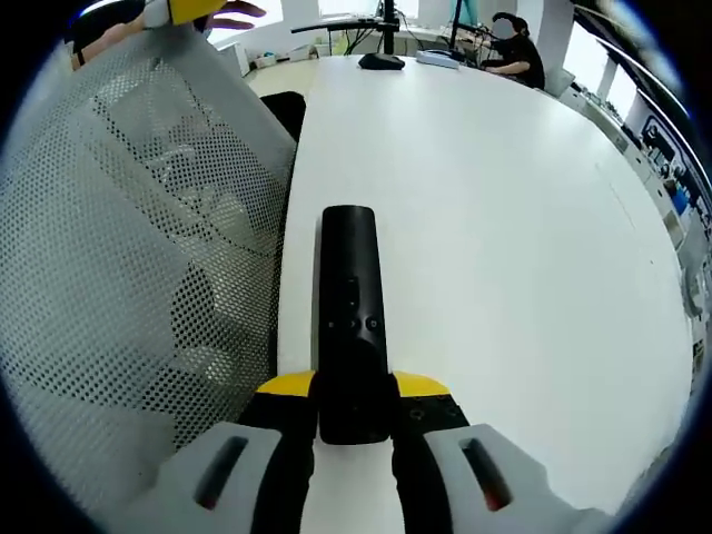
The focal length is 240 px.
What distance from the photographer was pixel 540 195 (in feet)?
0.64

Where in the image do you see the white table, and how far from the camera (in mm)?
(501, 223), 175 mm

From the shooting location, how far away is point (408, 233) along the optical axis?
0.17 metres

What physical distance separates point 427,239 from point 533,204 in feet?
0.47

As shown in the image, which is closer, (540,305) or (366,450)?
(366,450)

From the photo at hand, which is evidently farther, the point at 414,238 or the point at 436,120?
the point at 436,120

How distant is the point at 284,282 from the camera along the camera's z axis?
0.513ft

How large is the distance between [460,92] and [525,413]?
1.616ft

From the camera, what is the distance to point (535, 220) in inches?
6.96

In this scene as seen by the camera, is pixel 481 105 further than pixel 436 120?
Yes

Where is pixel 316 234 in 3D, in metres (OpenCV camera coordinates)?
(-0.028, -0.024, 0.173)

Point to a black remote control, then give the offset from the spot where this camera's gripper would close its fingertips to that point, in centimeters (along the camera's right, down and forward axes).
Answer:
(348, 300), offset (-1.4, -3.6, 0.2)

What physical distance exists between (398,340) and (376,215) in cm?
9.7

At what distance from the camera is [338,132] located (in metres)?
0.24

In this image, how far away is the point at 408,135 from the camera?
23.5 centimetres

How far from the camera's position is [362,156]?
0.22 m

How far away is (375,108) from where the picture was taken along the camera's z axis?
0.27 m

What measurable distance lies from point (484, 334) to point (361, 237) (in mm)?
105

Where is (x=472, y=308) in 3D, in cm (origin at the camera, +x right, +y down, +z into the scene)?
(8.0, 2.9, 14.3)
